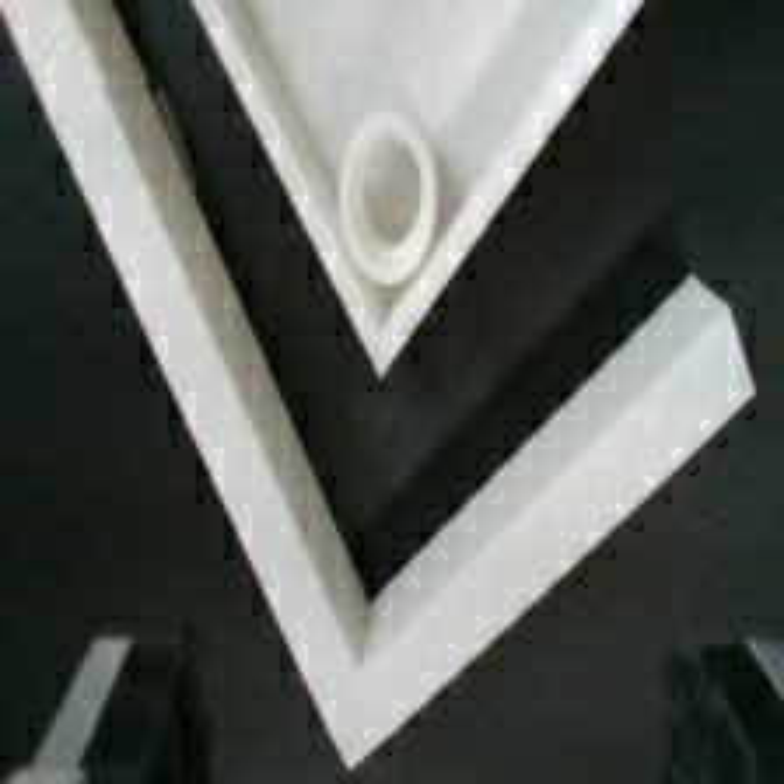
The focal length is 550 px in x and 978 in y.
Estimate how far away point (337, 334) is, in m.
0.222
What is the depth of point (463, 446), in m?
0.227
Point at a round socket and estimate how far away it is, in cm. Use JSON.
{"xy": [386, 183], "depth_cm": 21.0}
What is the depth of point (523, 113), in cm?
20.2
